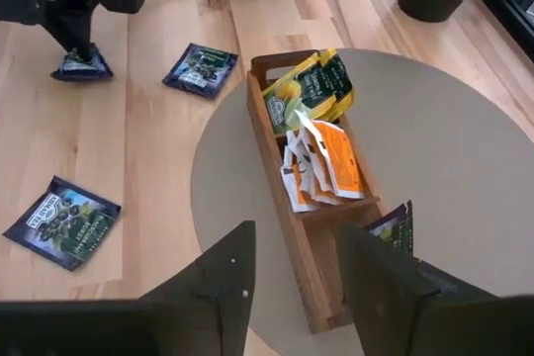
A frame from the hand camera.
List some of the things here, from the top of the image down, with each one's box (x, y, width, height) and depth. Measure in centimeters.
yellow tea packet: [319, 48, 36, 74]; 29.6 cm
wooden box: [247, 50, 139, 283]; 28.0 cm
yellow tea packet: [262, 53, 74, 81]; 30.1 cm
yellow tea packet: [298, 113, 67, 86]; 25.0 cm
yellow tea packet: [281, 145, 37, 68]; 24.8 cm

